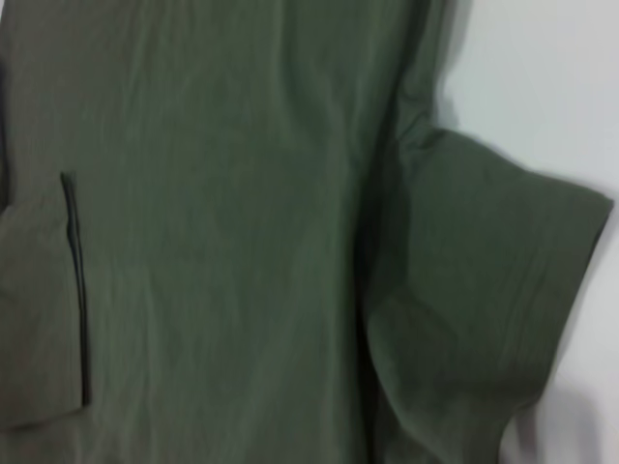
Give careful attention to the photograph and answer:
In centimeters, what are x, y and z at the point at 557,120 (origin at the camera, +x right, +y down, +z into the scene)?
(10.0, -4.7, 24.3)

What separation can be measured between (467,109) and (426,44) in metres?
0.041

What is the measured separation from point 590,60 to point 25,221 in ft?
1.409

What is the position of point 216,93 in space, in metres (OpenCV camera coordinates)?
(-0.063, -0.090, 0.375)

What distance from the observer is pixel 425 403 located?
24.2cm

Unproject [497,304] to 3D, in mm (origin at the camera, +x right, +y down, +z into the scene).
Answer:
(74, 28, 238)

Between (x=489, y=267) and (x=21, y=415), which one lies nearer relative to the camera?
(x=489, y=267)

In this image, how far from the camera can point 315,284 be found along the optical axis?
11.48 inches

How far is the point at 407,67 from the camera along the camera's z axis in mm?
287

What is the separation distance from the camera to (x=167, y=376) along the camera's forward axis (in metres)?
0.345

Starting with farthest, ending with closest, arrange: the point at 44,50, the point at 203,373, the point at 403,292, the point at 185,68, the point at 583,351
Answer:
the point at 44,50 → the point at 185,68 → the point at 203,373 → the point at 403,292 → the point at 583,351

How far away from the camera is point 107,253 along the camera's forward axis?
1.342 feet

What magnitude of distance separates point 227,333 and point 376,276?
99 mm

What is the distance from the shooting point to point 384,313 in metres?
0.264

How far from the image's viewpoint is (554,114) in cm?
24.4

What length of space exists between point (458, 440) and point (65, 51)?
46.3cm

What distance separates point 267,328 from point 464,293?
4.27 inches

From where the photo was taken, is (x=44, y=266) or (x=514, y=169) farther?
(x=44, y=266)

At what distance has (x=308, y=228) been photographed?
30.3 centimetres

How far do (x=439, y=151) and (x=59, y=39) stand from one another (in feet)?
1.345

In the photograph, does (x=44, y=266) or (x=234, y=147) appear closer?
(x=234, y=147)

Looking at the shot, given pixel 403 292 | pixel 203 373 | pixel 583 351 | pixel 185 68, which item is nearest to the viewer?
pixel 583 351

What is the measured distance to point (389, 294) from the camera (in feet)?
0.872
